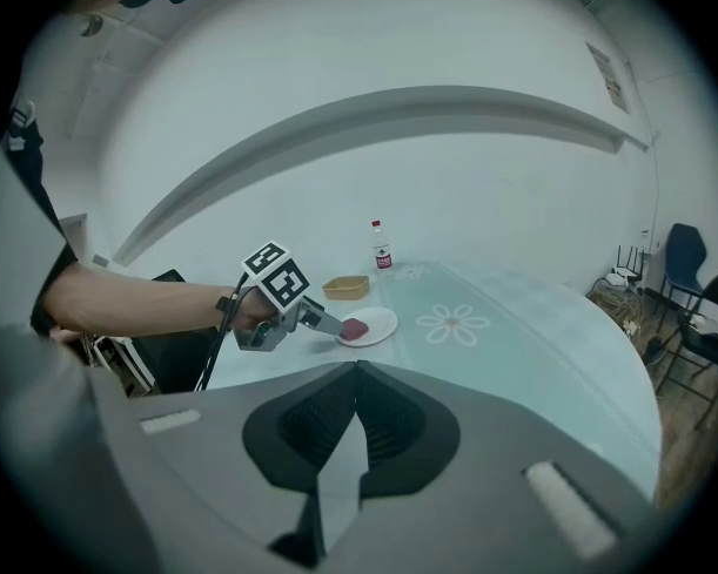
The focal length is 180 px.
Are the camera and point (319, 242) less than 50 centimetres apart? Answer yes or no.
no
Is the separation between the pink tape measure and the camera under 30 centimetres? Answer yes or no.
not in view
Any meat in view? Answer yes or no.
yes
Please identify which of point (322, 155) and point (275, 218) is nearest the camera.
point (322, 155)
